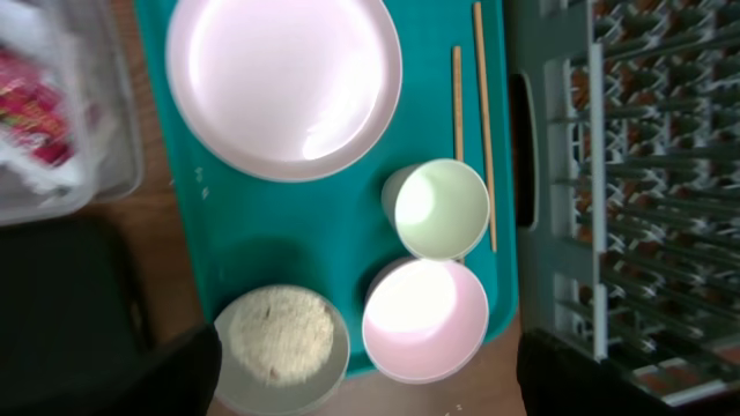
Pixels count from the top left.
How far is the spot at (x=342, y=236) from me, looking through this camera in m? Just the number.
0.356
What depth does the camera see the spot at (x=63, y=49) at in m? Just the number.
0.259
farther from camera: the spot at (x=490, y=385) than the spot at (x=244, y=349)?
Yes
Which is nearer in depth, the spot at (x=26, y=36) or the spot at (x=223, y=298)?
spot at (x=26, y=36)
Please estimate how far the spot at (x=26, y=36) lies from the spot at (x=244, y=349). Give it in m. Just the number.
0.287
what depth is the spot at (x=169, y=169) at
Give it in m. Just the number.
0.317
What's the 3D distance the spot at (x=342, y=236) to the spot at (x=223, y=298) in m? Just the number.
0.123
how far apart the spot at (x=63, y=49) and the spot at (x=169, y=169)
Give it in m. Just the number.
0.106
